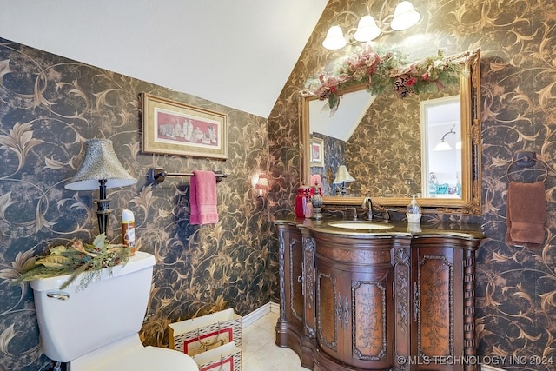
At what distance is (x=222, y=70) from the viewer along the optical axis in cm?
204

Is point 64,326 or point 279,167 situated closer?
point 64,326

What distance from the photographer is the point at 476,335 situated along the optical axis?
5.61 feet

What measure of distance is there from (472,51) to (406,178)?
33.6 inches

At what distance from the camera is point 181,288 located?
75.7 inches

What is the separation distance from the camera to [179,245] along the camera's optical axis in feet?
6.30

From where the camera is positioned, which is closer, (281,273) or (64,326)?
(64,326)

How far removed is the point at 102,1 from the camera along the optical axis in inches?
53.7

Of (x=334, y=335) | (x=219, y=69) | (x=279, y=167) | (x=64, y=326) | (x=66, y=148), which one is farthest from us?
(x=279, y=167)

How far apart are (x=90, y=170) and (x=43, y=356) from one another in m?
0.93

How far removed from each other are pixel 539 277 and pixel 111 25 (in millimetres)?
2681

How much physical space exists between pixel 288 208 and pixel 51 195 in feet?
5.52

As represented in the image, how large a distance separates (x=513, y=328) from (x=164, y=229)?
7.16 ft

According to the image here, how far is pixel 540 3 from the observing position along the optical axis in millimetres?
1549

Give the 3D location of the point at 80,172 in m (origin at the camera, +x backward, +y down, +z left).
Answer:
(-1.37, -0.06, 0.96)

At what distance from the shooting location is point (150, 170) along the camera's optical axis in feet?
5.80

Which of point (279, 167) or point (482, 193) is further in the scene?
point (279, 167)

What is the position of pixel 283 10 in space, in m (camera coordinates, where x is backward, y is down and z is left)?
(-2.06, -1.28, -0.04)

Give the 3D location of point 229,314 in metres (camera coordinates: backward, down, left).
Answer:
(-2.03, 0.94, 0.35)

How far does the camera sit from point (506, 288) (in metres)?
1.64

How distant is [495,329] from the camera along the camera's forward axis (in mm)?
1676

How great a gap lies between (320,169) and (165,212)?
1245 mm

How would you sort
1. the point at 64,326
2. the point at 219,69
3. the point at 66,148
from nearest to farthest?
the point at 64,326
the point at 66,148
the point at 219,69
